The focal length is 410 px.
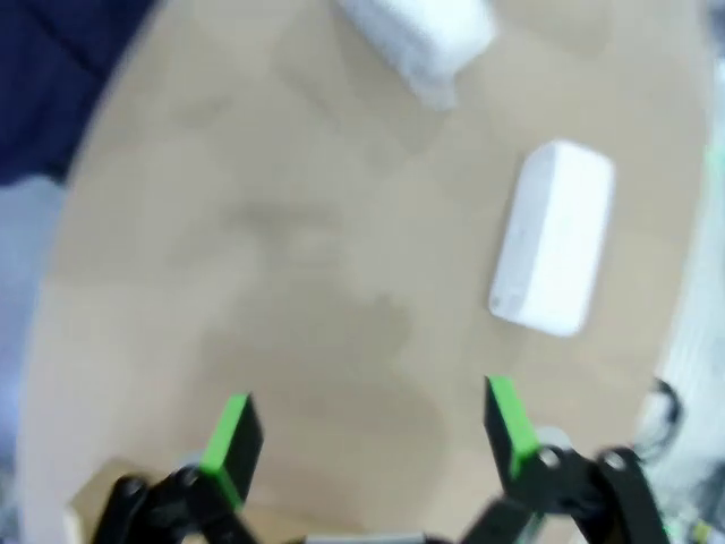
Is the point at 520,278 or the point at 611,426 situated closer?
the point at 520,278

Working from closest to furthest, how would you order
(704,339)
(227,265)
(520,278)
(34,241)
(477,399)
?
(520,278) < (227,265) < (477,399) < (704,339) < (34,241)

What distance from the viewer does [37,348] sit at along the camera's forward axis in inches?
11.36

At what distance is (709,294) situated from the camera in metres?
0.507

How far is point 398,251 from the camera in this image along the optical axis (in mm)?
318

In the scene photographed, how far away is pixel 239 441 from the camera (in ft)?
0.391

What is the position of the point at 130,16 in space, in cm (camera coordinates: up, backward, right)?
(26.2, -30.5, -23.6)

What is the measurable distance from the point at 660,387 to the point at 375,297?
492mm

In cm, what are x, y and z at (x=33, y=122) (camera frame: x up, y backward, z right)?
(15.4, -29.1, -33.0)

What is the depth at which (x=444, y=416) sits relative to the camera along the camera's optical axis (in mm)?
326

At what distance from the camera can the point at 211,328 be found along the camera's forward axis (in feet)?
1.001

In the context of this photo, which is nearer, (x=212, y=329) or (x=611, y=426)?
(x=212, y=329)

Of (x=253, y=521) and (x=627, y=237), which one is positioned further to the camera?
(x=627, y=237)

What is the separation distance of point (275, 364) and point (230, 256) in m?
0.090

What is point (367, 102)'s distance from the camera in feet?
1.026

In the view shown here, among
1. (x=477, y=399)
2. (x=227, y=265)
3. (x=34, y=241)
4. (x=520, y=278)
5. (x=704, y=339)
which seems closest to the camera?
(x=520, y=278)

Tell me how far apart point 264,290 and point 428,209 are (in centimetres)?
14.3

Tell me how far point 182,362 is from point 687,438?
2.495 ft

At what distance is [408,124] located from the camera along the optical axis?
1.038 feet

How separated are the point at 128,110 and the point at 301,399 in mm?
285

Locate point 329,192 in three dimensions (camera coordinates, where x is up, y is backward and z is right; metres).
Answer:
(0.066, -0.311, -0.029)

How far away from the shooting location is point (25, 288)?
3.641 feet

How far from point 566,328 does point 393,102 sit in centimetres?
22.0
